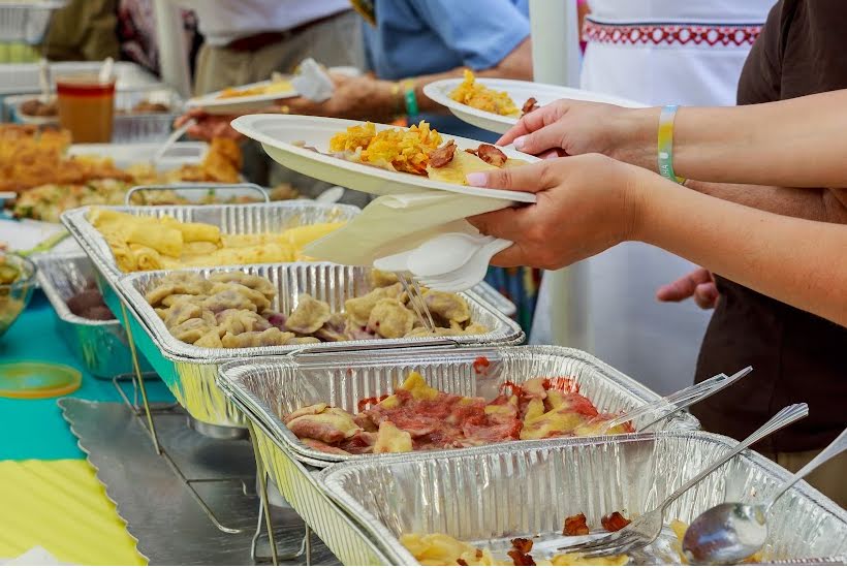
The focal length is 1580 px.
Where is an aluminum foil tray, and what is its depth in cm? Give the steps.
Position in the image: (435, 367)
Edge pixels: (224, 387), (691, 416)
Span in the image = √((691 − 224)² + (416 − 387)²) = 468 px
True span ≈ 33.8 cm
Distance = focal length × true span ÷ span in the image = 1580 × 33.8 ÷ 468 = 114.1 cm
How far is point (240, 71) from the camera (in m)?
2.474
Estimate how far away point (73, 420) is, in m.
1.325
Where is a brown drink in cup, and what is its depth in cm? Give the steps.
Position in the image: (86, 107)
Edge pixels: (75, 75), (97, 142)
Span in the image = √((97 − 75)² + (142 − 75)²) = 71 px
True span ≈ 10.9 cm
Distance = focal length × true span ÷ span in the image = 1580 × 10.9 ÷ 71 = 242.6 cm
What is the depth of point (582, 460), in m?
1.013
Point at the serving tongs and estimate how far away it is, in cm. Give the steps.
Position in the image: (675, 402)
Edge pixels: (598, 433), (751, 369)
Span in the image = √((751 − 598)² + (433 − 369)²) = 166 px
True span ≈ 11.0 cm
Distance = focal length × true span ÷ span in the image = 1580 × 11.0 ÷ 166 = 104.7 cm
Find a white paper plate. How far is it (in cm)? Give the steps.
Position in the image: (346, 170)
Edge pixels: (232, 127), (534, 199)
Span in the image = √((534 − 232)² + (199 − 127)²) = 310 px
True span ≈ 20.8 cm
Distance = focal length × true span ÷ span in the image = 1580 × 20.8 ÷ 310 = 106.0 cm
